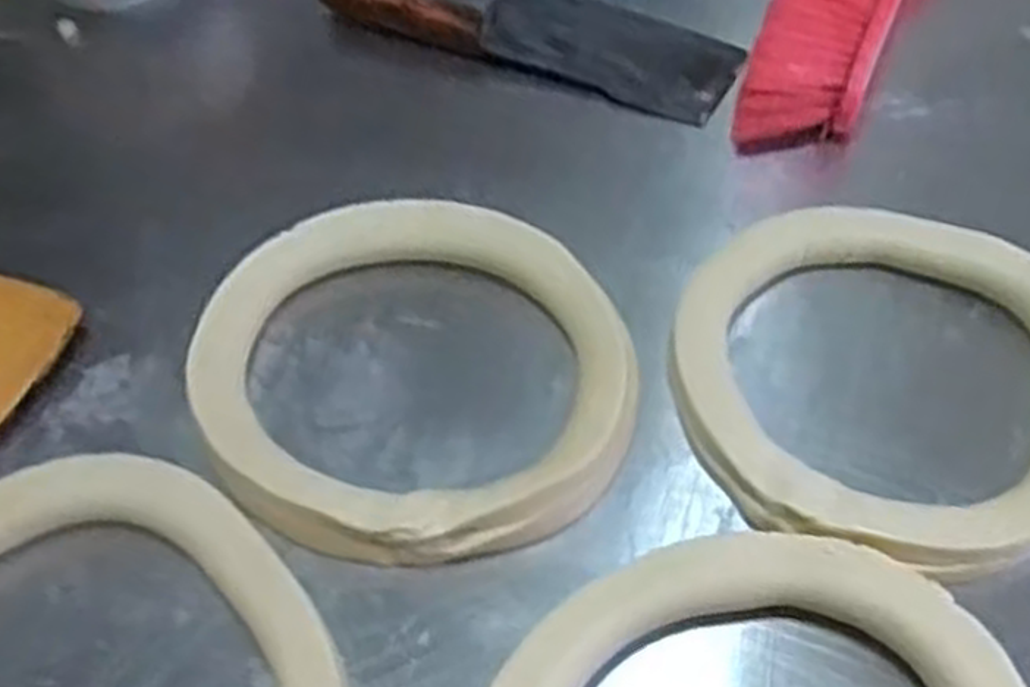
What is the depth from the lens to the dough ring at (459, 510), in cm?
57.9
